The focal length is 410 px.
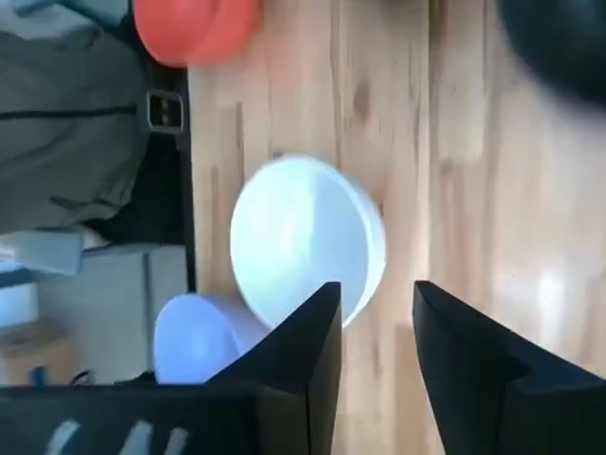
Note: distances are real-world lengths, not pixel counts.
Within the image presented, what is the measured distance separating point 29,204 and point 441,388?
2.869 ft

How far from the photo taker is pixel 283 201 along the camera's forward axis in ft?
1.259

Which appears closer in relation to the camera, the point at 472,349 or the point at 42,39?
the point at 472,349

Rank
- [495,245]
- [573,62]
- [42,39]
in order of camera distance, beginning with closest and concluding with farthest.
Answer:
[573,62], [495,245], [42,39]

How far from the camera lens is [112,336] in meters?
2.069

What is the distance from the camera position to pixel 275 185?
366mm

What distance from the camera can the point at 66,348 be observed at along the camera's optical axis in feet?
6.503

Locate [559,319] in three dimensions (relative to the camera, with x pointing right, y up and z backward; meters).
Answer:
(0.186, -0.066, -0.277)

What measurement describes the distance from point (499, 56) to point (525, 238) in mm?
138

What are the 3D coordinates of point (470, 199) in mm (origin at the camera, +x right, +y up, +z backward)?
(133, 23, -312)

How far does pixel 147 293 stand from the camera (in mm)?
2138

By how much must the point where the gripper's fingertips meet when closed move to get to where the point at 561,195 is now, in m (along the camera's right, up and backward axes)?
(0.161, 0.042, -0.164)

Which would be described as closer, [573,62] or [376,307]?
[573,62]

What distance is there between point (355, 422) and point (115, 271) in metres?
1.966

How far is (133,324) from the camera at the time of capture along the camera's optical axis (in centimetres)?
211.0

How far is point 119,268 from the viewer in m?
2.116

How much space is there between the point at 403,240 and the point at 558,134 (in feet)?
0.476

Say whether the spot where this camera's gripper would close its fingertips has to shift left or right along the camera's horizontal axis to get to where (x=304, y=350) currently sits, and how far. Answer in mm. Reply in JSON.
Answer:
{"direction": "left", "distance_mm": 21}

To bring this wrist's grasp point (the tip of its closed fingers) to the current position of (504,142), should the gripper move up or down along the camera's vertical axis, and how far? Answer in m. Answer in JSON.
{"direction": "up", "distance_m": 0.083}

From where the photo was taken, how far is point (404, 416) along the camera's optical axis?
0.363 m

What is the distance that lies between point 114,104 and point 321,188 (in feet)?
2.123

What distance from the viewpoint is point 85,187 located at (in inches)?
33.19

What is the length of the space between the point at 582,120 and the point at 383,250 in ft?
0.588

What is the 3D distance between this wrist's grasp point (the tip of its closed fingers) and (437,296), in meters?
0.019

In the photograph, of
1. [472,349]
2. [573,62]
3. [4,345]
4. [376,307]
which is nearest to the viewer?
[472,349]

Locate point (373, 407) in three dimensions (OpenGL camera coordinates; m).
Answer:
(0.067, -0.171, -0.383)

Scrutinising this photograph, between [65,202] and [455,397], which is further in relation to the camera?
[65,202]
